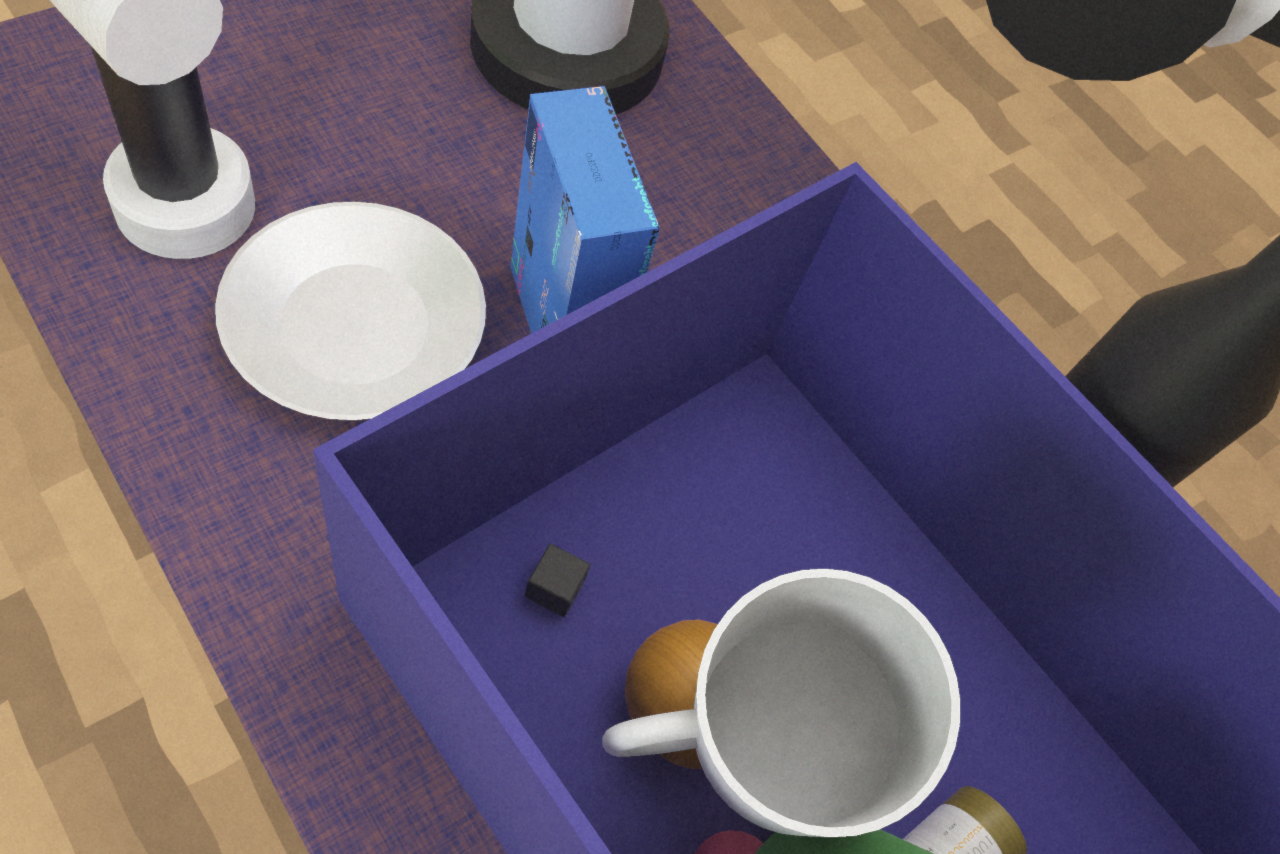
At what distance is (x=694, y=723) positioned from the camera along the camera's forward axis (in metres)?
0.410

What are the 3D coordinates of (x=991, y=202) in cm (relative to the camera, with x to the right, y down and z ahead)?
(55.7, -35.6, 180.8)

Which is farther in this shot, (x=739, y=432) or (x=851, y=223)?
(x=739, y=432)

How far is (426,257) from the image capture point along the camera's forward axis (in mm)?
686

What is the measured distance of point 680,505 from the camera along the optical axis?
2.121ft

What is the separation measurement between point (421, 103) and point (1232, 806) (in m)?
0.628

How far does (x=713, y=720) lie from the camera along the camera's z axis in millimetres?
494

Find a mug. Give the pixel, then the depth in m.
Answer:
(815, 707), 0.494 m

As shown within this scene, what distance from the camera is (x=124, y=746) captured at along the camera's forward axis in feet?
3.973

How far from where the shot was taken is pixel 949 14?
2.011m

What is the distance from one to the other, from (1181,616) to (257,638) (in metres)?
0.446

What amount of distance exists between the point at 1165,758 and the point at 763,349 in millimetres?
312

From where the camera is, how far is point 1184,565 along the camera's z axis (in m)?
0.513

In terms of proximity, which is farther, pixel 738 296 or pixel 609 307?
pixel 738 296

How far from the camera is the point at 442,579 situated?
602 millimetres

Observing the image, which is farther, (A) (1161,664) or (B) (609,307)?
(A) (1161,664)

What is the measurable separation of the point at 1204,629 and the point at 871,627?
6.94 inches

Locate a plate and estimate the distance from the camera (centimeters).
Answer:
[349, 309], 67.1 centimeters

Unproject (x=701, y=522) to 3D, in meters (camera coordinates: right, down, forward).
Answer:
(0.035, 0.054, 0.644)
